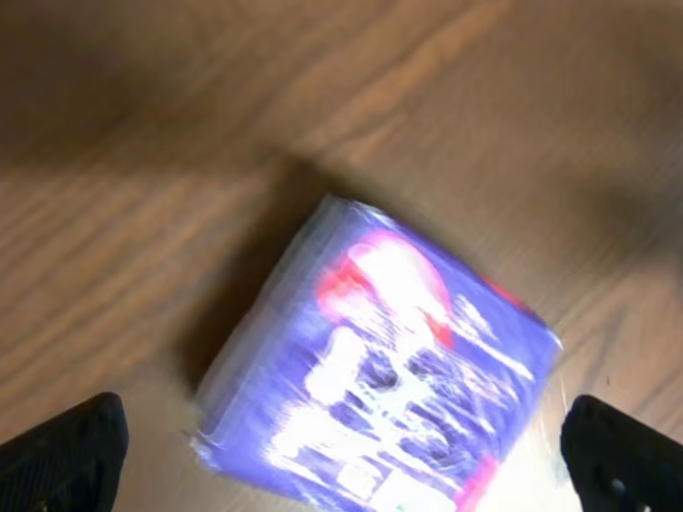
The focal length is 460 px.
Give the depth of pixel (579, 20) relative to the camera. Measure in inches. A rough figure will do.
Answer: I'd say 10 inches.
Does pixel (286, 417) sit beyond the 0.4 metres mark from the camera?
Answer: No
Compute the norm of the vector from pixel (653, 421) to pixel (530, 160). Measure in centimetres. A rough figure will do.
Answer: About 19 centimetres.
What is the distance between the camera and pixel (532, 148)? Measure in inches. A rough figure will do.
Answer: Close to 10 inches.
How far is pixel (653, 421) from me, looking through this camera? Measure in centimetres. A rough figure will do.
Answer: Pixel (653, 421) sits about 30 centimetres away.
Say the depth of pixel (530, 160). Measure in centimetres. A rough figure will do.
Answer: Roughly 26 centimetres from the viewpoint.
